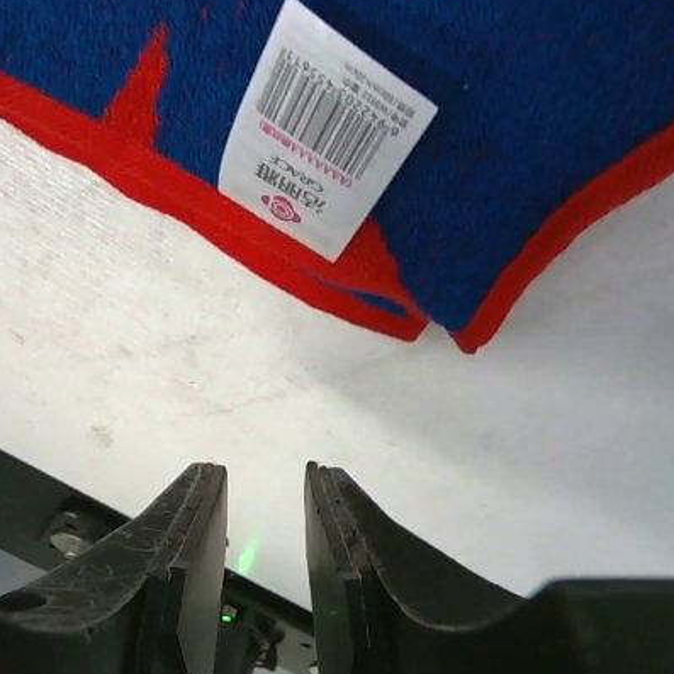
The white barcode label at [328, 123] measures 3.0 cm across.
The white barcode label at [328, 123] sits 11.9 cm from the camera.
The camera is separated from the towel at [578, 90] by 11.4 cm.
